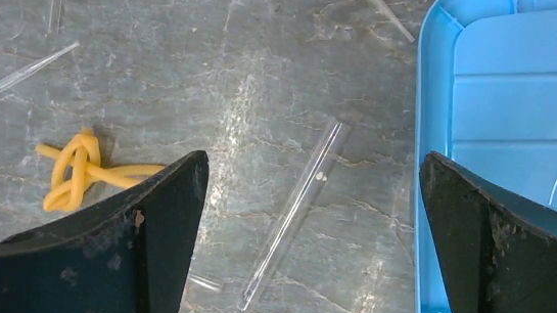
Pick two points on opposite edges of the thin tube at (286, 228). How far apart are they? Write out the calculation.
Physical size ≈ 15.1 cm
Endpoints: (242, 310), (343, 123)
Apparent size = sqrt((343 - 242)^2 + (310 - 123)^2) = 213 px
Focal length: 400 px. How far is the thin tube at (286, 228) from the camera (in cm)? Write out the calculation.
Depth = focal length * physical size / apparent size = 400 * 15.1 / 213 = 28.4 cm
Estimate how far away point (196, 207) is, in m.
0.139
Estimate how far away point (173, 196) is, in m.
0.116
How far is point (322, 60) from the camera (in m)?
0.271
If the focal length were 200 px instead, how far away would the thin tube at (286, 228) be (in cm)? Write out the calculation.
Depth = focal length * physical size / apparent size = 200 * 15.1 / 213 = 14.2 cm
